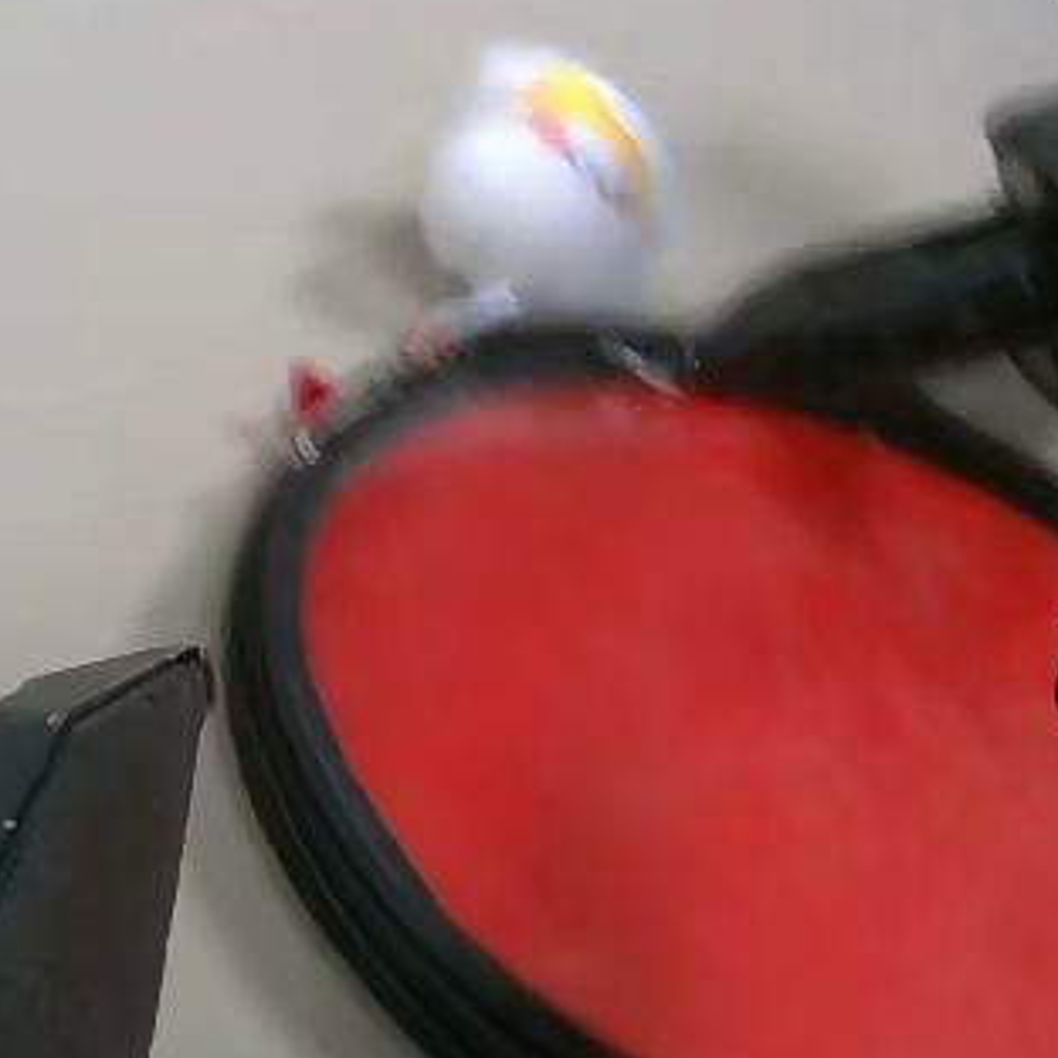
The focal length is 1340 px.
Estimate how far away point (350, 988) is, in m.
0.173
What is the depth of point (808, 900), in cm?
19.0
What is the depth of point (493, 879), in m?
0.180
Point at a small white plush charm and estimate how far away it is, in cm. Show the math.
Location: (544, 201)
Edges: (526, 48), (557, 311)
Apparent size = √((557 − 526)² + (311 − 48)²) = 265 px
Real size ≈ 5.9 cm
Depth = focal length × real size / apparent size = 1340 × 5.9 / 265 = 29.8 cm
